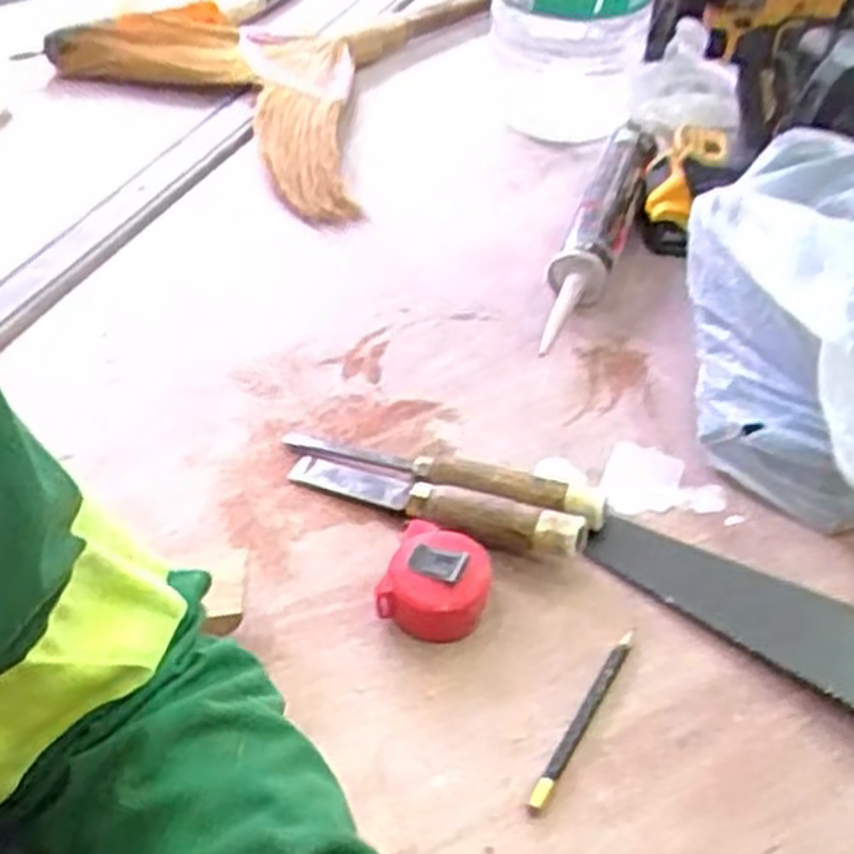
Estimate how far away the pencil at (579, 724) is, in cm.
57.7
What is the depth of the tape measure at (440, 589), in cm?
61.6
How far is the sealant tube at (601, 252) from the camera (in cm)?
86.5
